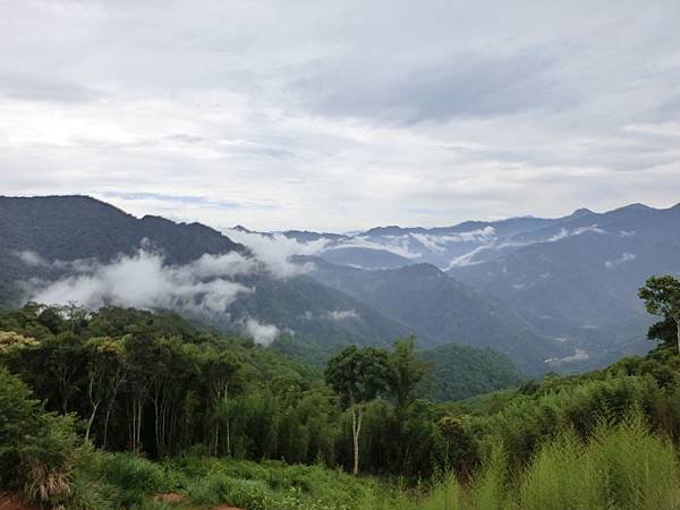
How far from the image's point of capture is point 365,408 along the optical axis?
80.6 feet

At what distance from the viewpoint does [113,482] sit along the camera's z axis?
930cm

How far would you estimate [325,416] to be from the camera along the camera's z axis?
26.3 metres

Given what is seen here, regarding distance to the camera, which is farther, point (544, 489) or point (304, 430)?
point (304, 430)

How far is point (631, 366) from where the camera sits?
23859mm

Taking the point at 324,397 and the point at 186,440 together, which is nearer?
the point at 186,440

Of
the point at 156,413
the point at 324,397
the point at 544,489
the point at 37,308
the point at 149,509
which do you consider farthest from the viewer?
the point at 37,308

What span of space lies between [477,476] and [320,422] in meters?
22.9

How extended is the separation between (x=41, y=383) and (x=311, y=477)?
403 inches

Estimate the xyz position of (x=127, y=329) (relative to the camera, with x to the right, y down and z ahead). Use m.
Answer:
(-13.77, 4.81, 31.47)

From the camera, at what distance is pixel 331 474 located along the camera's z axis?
20125 mm

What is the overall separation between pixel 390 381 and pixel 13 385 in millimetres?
17461

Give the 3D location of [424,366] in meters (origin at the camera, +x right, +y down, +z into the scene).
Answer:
(4.04, 5.34, 23.23)

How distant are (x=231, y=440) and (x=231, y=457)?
3.16ft

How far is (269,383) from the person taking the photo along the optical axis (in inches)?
1396

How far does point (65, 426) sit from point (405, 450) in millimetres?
19629

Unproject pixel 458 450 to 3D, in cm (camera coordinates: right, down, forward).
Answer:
(527, 870, 2162)

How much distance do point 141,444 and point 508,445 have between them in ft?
53.6

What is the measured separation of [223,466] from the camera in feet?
58.4

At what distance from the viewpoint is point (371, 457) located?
25297 mm

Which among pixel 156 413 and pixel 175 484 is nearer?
pixel 175 484

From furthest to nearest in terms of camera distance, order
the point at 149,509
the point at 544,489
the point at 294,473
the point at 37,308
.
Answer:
the point at 37,308
the point at 294,473
the point at 149,509
the point at 544,489

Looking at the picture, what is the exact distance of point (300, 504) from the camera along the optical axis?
37.4 ft
